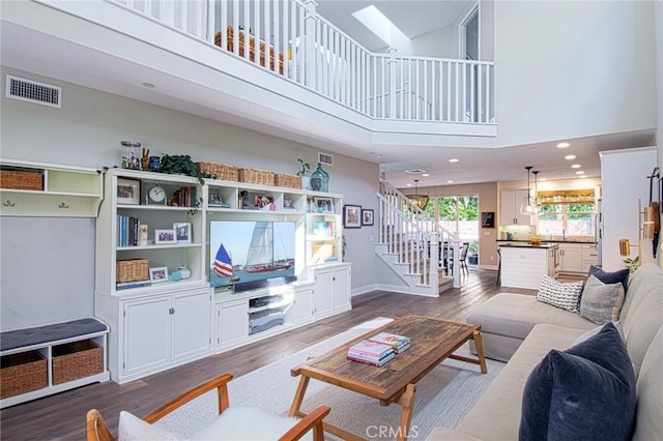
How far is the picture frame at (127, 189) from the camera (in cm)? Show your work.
Edge pixels: (128, 178), (128, 204)
True span ≈ 25.6 cm
Span in the image = 204 − 178 = 26 px
Focal length ≈ 350 px
Distance = focal length × true span / span in the image = 350 × 25.6 / 26 = 344.6 cm
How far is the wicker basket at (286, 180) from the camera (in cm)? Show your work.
Edge pixels: (274, 179), (301, 182)
True span ≈ 39.0 cm
Span in the image = √((301 − 274)² + (182 − 179)²) = 27 px
Distance = focal length × true span / span in the image = 350 × 39.0 / 27 = 505.6 cm
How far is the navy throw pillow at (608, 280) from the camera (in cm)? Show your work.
Edge pixels: (590, 266), (628, 281)
True span ≈ 36.9 cm
Span in the image = √((628 − 590)² + (281 − 266)²) = 41 px
Distance = focal length × true span / span in the image = 350 × 36.9 / 41 = 315.0 cm
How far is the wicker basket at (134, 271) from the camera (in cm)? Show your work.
Edge pixels: (116, 270), (149, 270)
True span ≈ 31.7 cm
Span in the image = 149 − 116 = 33 px
Distance = focal length × true span / span in the image = 350 × 31.7 / 33 = 336.2 cm
